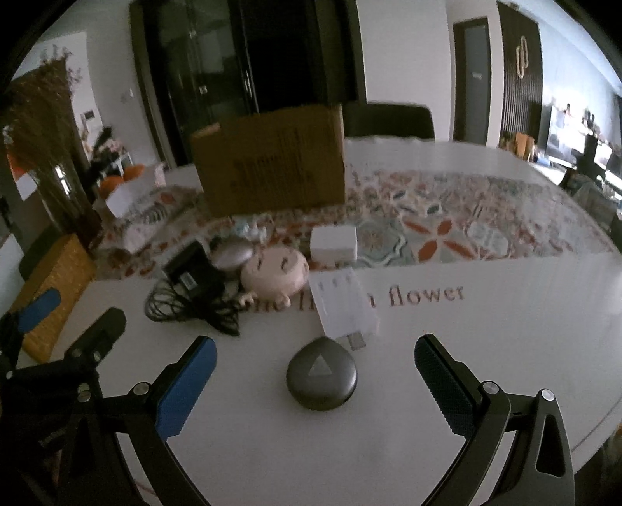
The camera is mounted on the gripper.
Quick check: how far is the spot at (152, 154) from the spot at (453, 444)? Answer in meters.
I get 2.171 meters.
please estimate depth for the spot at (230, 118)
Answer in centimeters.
Maybe 139.6 centimeters.
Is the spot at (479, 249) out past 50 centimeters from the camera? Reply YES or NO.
NO
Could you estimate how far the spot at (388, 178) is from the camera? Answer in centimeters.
Looks like 43.3 centimeters.
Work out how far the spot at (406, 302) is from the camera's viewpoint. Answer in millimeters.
227 millimeters.
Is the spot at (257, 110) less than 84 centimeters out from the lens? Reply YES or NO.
NO
